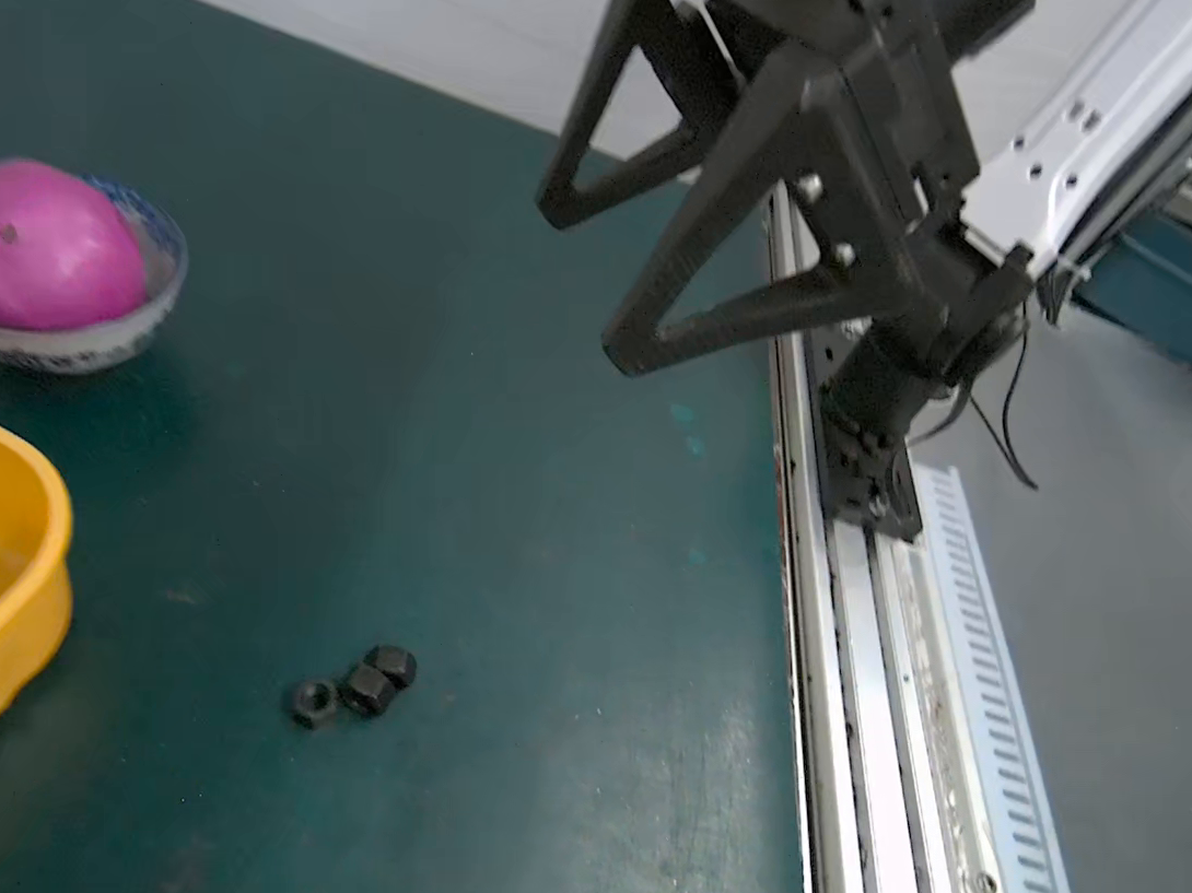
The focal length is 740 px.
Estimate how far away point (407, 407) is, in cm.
42.7
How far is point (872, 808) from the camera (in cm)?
36.7
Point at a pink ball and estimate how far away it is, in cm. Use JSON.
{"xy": [33, 251], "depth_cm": 31.0}
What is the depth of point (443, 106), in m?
0.631
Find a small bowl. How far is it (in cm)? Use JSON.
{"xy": [77, 348], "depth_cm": 33.3}
